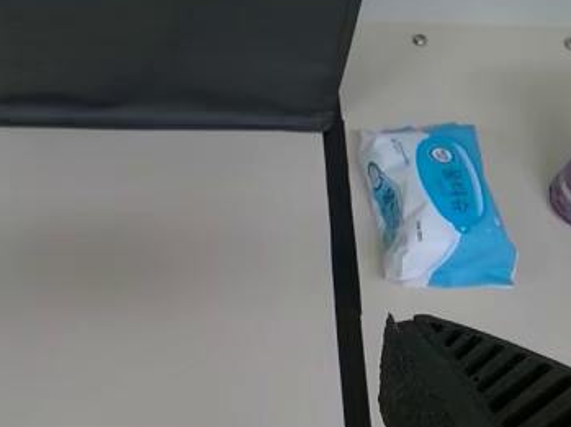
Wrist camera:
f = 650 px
Q1. Suppose the white-and-blue pack gets bumped rightward in the photo. Does that move it toward the centre?
A1. No

Q2. Suppose two copies of the white-and-blue pack slid sideways at the same speed in opposite directions. Which way, right or left, is the one that exits the photo last going?
A2. Left

